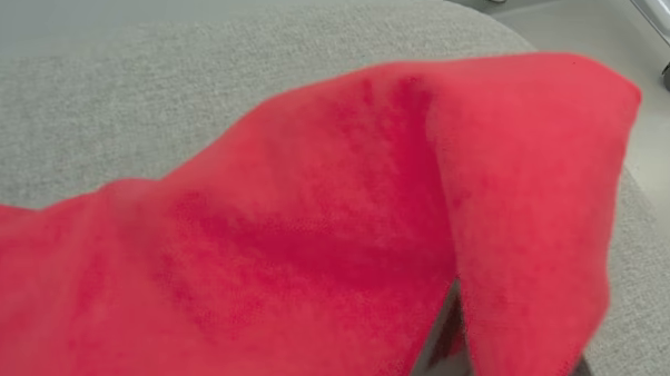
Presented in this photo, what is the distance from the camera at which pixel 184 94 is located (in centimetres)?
19.9

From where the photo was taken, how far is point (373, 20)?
0.223m

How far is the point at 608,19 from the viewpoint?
2.249ft

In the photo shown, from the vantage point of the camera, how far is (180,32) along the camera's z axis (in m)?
0.214

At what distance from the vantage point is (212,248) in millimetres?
147

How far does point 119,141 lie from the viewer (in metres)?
0.191

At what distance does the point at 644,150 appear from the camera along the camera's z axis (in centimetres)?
56.7

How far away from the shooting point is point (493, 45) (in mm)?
225

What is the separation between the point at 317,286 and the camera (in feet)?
0.449

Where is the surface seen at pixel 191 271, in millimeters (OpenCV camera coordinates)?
(-34, 21, 146)

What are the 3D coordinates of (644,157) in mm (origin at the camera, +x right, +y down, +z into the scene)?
(342, -38, 563)
